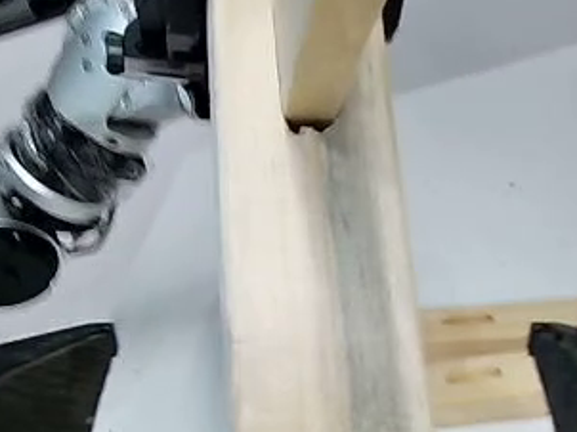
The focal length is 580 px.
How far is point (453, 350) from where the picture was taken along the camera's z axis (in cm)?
31.9

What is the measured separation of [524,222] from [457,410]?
216mm

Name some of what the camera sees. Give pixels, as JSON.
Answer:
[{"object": "notch joint", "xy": [306, 121]}]

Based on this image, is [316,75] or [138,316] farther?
[138,316]

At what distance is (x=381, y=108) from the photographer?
0.11 metres

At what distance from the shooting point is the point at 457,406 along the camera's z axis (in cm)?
28.6

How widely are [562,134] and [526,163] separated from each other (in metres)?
0.07

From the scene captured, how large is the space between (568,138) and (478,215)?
154mm

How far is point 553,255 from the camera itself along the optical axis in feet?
1.32

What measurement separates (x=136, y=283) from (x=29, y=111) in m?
0.22

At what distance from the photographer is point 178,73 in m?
0.24

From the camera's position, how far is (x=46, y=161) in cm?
38.2

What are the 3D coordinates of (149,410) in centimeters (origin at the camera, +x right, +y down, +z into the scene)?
(-9.4, 13.1, 38.6)

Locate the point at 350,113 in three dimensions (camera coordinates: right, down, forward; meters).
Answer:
(0.012, -0.018, 0.110)

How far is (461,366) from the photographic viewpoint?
307 mm

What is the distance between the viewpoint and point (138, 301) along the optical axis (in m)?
0.54
